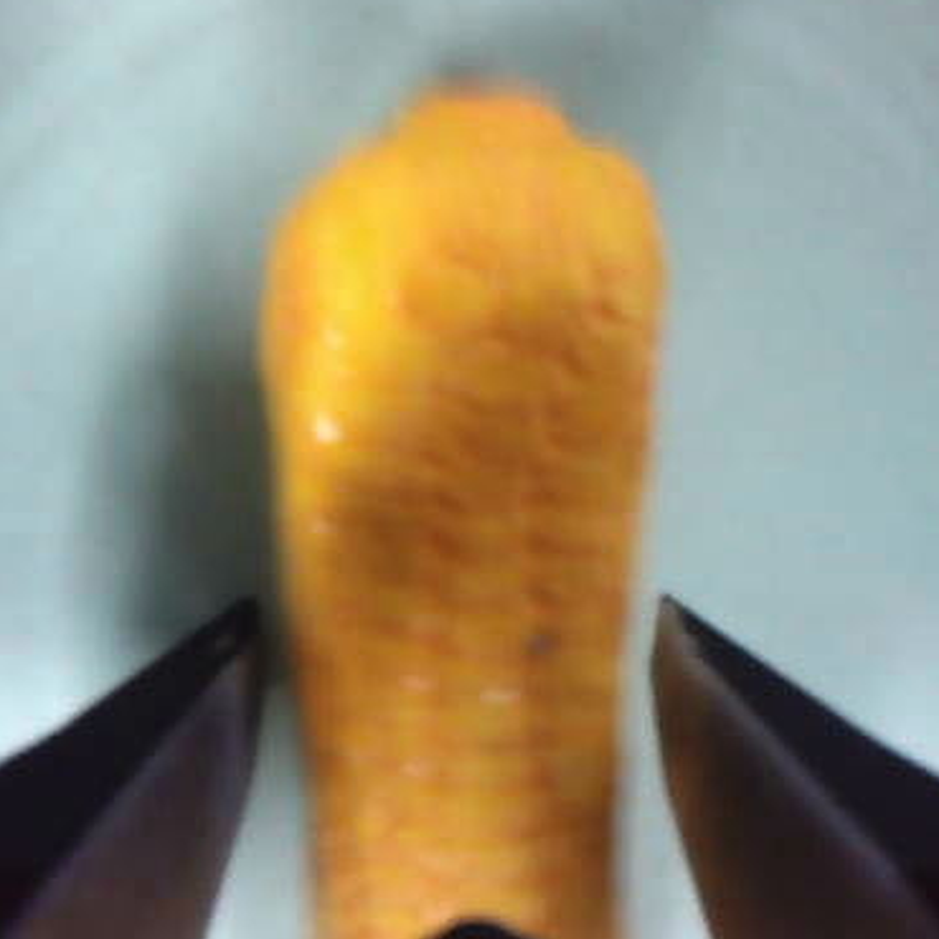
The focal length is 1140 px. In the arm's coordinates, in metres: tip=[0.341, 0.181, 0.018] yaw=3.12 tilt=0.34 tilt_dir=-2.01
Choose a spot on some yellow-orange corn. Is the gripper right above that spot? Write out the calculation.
Yellow-orange corn: pixel (468, 564)
Going straight down, the gripper lands at: (458, 628)
Error right in the image ~ -0.004 m
Error up in the image ~ 0.014 m
Image right, in the arm's axes = (cos(yaw), sin(yaw)) = (cos(3.12), sin(3.12)) = (-1.000, 0.022)
Image up, in the arm's axes = (-sin(yaw), cos(yaw)) = (-0.022, -1.000)
Move = error right * image right + error up * image up = -0.004 * (-1.000, 0.022) + 0.014 * (-0.022, -1.000) = (0.004, -0.014) m
Goal = tip + move = (0.341, 0.181) + (0.004, -0.014) = (0.345, 0.167) m
Length of the move = sqrt(0.004**2 + (-0.014)**2) = 0.015 m
Lined up (within 0.02 m)? 0.015 < 0.02, so yes
